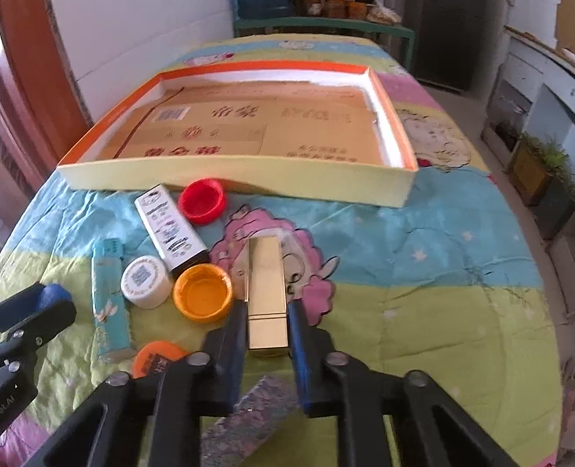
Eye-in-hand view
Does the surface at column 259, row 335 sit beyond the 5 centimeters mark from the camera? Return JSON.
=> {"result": true}
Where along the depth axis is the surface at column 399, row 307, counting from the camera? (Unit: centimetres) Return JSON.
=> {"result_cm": 13.2}
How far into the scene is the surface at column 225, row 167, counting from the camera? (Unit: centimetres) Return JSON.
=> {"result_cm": 16.5}
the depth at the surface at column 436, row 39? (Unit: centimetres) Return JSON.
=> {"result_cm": 141.3}
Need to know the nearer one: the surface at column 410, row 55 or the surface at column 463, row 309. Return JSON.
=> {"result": "surface at column 463, row 309"}
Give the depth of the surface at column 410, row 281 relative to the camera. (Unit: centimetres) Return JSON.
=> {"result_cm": 14.1}
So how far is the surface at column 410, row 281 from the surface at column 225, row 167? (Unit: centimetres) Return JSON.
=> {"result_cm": 13.4}
